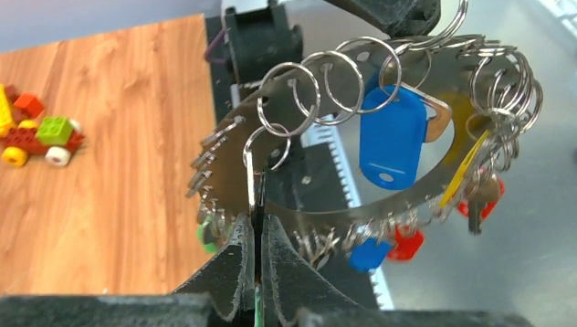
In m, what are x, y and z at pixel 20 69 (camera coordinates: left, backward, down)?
(0.449, -0.633, -0.157)

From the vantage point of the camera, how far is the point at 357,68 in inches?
4.69

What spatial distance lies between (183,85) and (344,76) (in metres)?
0.505

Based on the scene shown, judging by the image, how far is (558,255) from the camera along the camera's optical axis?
405mm

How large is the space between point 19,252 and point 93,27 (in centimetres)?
46.7

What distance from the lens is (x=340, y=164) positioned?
48.3 centimetres

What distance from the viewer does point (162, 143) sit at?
0.520 meters

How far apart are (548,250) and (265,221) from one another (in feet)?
1.283

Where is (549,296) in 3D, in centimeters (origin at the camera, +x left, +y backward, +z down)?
(-24.5, -38.1, 12.6)

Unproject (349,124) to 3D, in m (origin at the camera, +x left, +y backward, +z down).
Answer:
(-0.078, -0.522, -0.050)

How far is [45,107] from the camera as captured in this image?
1.889 feet

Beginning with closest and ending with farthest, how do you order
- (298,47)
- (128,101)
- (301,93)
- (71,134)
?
(301,93) → (298,47) → (71,134) → (128,101)

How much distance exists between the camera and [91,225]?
450mm

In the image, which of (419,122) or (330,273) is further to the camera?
(330,273)

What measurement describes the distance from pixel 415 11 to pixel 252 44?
32.0 centimetres

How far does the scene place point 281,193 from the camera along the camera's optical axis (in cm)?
46.2

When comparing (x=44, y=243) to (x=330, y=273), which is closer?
(x=330, y=273)

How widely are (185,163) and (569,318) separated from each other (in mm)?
431

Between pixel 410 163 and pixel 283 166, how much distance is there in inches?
13.40

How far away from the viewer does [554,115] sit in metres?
0.514

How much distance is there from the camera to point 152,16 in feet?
2.405

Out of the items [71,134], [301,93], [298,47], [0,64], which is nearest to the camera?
[301,93]

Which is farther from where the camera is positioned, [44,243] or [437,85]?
[44,243]
